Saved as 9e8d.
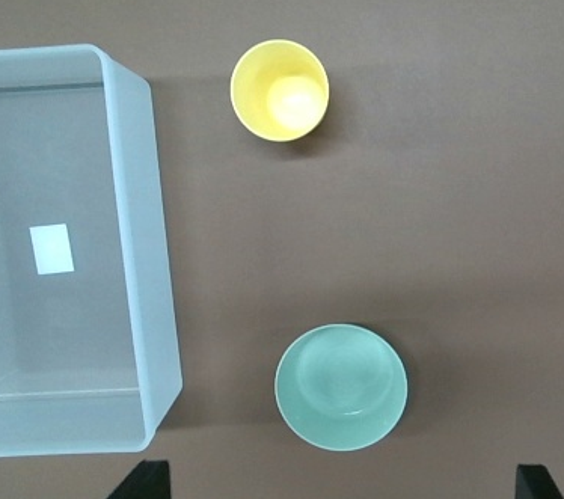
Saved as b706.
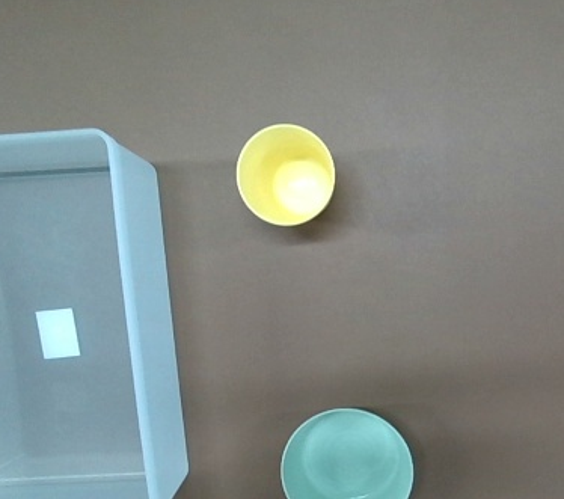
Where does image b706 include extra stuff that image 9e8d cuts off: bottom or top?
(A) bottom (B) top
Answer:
B
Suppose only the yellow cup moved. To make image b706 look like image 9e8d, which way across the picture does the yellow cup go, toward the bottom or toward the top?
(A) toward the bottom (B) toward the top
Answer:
B
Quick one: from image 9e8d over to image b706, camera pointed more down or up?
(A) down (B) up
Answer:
B
